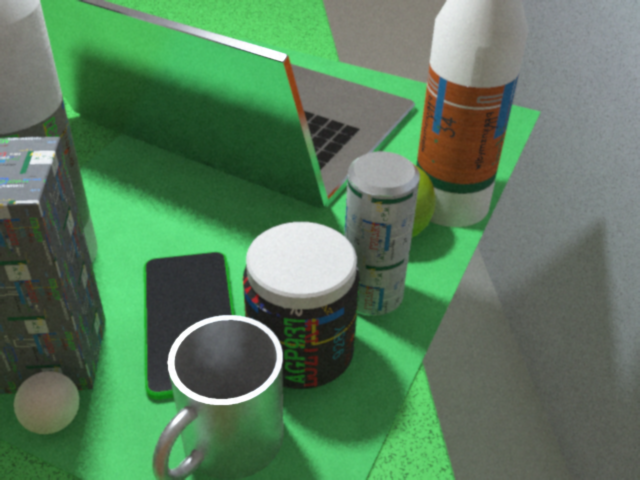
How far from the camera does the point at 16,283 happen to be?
18.73 inches

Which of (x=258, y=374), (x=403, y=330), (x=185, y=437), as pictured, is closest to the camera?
(x=185, y=437)

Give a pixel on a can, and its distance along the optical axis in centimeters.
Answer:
(381, 226), 54.6 centimeters

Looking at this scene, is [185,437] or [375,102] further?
[375,102]

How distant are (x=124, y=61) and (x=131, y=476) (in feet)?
1.192

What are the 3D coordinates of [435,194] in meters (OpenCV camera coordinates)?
(0.107, -0.042, 0.687)

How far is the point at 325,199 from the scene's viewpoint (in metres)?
0.708

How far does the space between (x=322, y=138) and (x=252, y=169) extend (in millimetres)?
104

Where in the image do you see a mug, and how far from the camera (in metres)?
(224, 425), 0.459 metres

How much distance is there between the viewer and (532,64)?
1236mm

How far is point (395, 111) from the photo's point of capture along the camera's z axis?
2.737 feet

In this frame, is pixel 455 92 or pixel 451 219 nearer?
pixel 455 92

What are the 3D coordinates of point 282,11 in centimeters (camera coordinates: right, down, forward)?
(-5.3, -32.6, 105.5)

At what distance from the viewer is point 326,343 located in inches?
20.59

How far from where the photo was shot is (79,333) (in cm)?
52.0

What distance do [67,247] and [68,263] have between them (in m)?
0.011

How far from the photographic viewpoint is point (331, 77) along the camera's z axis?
88.9 cm

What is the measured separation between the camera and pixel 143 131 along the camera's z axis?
30.56 inches

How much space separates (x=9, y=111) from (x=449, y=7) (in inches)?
13.54
